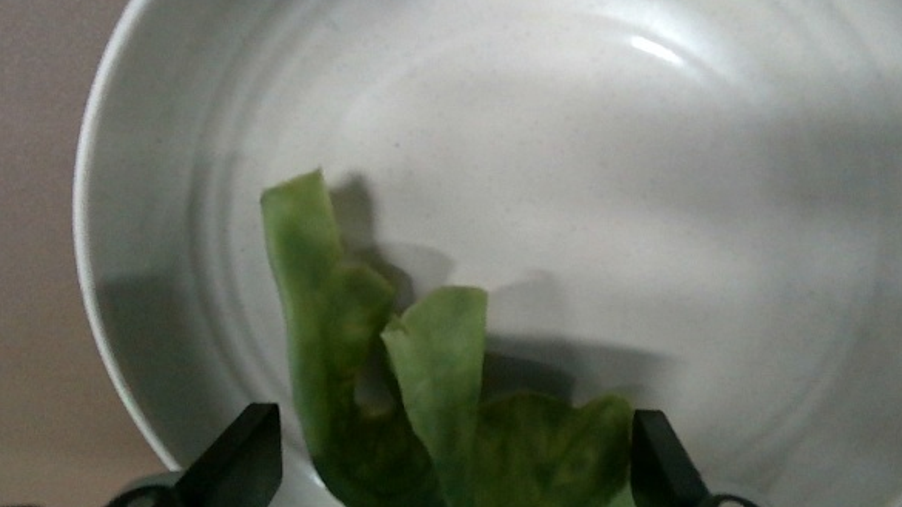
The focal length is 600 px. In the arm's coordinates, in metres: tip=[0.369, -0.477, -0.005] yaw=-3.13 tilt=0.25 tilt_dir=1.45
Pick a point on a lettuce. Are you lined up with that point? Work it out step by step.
Lettuce: at (435, 429)
Spot straight below the gripper: (457, 437)
Gap right in the image ≈ 0.000 m
Gap up in the image ≈ 0.032 m
Image right, in the arm's axes = (cos(yaw), sin(yaw)) = (cos(-3.13), sin(-3.13)) = (-1.000, -0.012)
Image up, in the arm's axes = (-sin(yaw), cos(yaw)) = (0.012, -1.000)
Move = gap right × image right + gap up × image up = 0.000 × (-1.000, -0.012) + 0.032 × (0.012, -1.000) = (0.000, -0.032) m
Goal = tip + move = (0.369, -0.477) + (0.000, -0.032) = (0.369, -0.509) m
Distance to move = √(0.000² + (-0.032)²) = 0.032 m
Lined up (within 0.02 m)? 0.032 ≥ 0.02, so no
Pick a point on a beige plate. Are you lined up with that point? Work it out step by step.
Beige plate: at (645, 144)
Spot straight below the gripper: (457, 437)
Gap right in the image ≈ 0.045 m
Gap up in the image ≈ 0.083 m
Image right, in the arm's axes = (cos(yaw), sin(yaw)) = (cos(-3.13), sin(-3.13)) = (-1.000, -0.012)
Image up, in the arm's axes = (-sin(yaw), cos(yaw)) = (0.012, -1.000)
Move = gap right × image right + gap up × image up = 0.045 × (-1.000, -0.012) + 0.083 × (0.012, -1.000) = (-0.044, -0.084) m
Goal = tip + move = (0.369, -0.477) + (-0.044, -0.084) = (0.325, -0.561) m
Distance to move = √((-0.044)² + (-0.084)²) = 0.095 m
Lined up (within 0.02 m)? 0.095 ≥ 0.02, so no
